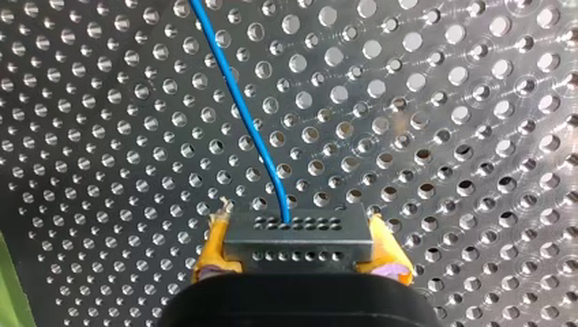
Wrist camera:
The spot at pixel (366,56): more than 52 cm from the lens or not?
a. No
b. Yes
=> a. No
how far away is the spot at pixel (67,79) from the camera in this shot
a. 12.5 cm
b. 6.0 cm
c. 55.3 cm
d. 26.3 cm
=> d. 26.3 cm
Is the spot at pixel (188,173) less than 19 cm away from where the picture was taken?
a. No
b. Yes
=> a. No
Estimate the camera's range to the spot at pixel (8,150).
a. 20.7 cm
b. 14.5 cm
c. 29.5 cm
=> c. 29.5 cm
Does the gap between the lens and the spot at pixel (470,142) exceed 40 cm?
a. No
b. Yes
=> a. No
